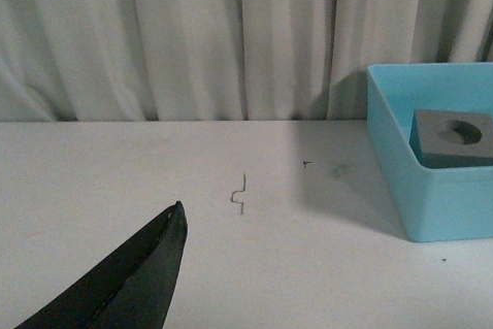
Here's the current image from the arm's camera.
[request] Need depth of the box @ (450,209) from the camera.
A: 11.0 centimeters B: 75.0 centimeters C: 39.6 centimeters D: 20.9 centimeters
[reply] C
[request] How far apart sideways are the gripper tips and the box @ (450,209), and in what direction?
A: left 12.9 centimeters B: right 12.9 centimeters
[reply] B
